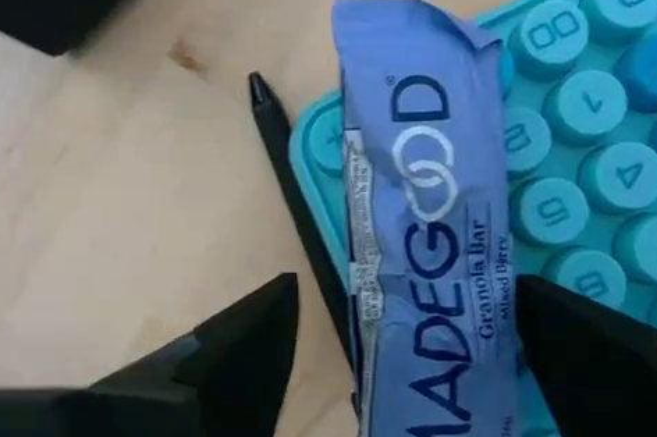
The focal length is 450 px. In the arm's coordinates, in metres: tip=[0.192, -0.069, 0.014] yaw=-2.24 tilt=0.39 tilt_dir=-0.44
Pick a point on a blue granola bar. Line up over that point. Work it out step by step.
Blue granola bar: pixel (429, 199)
Going straight down, the gripper lands at: (411, 295)
Error right in the picture ≈ 0.004 m
Error up in the picture ≈ 0.022 m
Picture right, in the arm's axes = (cos(yaw), sin(yaw)) = (cos(-2.24), sin(-2.24)) = (-0.620, -0.784)
Picture up, in the arm's axes = (-sin(yaw), cos(yaw)) = (0.784, -0.620)
Move = error right × picture right + error up × picture up = 0.004 × (-0.620, -0.784) + 0.022 × (0.784, -0.620) = (0.015, -0.017) m
Target = tip + move = (0.192, -0.069) + (0.015, -0.017) = (0.207, -0.086) m
Length of the move = √(0.015² + (-0.017)²) = 0.023 m
Lined up already (within 0.02 m)? 0.023 ≥ 0.02, so no
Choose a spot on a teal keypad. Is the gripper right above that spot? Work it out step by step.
Teal keypad: pixel (631, 170)
Going straight down, the gripper lands at: (411, 295)
Error right in the picture ≈ 0.053 m
Error up in the picture ≈ 0.030 m
Picture right, in the arm's axes = (cos(yaw), sin(yaw)) = (cos(-2.24), sin(-2.24)) = (-0.620, -0.784)
Picture up, in the arm's axes = (-sin(yaw), cos(yaw)) = (0.784, -0.620)
Move = error right × picture right + error up × picture up = 0.053 × (-0.620, -0.784) + 0.030 × (0.784, -0.620) = (-0.009, -0.060) m
Target = tip + move = (0.192, -0.069) + (-0.009, -0.060) = (0.183, -0.129) m
Length of the move = √((-0.009)² + (-0.060)²) = 0.061 m
Lined up (within 0.02 m)? 0.061 ≥ 0.02, so no
